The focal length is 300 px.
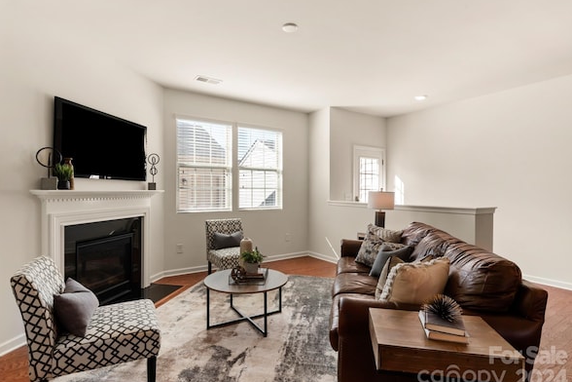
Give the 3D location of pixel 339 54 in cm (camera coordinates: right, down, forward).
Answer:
(59, -149, 336)

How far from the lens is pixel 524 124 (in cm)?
433

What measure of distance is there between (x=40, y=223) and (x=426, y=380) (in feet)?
9.98

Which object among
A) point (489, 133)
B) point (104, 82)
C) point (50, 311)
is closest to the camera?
point (50, 311)

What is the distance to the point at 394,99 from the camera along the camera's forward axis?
502 centimetres

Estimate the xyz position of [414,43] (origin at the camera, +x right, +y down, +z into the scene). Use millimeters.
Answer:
(1289, -1475, 3112)

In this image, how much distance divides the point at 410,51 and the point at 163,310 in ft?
12.2

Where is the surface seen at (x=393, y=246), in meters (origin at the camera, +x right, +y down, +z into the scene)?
(1.05, 0.54, 3.00)

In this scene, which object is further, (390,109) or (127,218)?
(390,109)

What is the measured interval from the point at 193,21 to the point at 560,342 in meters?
4.16

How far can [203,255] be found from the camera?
4715mm

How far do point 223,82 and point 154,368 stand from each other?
3493mm

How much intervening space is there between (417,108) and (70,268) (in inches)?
222

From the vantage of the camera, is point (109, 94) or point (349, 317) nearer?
point (349, 317)

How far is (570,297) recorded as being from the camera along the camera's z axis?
3.64 metres

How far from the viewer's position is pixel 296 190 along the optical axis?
5722mm

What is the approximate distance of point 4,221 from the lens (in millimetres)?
2273

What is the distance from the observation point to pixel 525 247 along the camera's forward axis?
4.32m

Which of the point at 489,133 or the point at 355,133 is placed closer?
the point at 489,133

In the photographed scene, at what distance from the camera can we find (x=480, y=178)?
4.83 metres

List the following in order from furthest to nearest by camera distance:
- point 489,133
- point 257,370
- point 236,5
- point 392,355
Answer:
point 489,133
point 236,5
point 257,370
point 392,355

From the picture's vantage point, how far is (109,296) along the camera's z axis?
3.26 meters

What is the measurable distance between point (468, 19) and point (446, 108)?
2836 mm
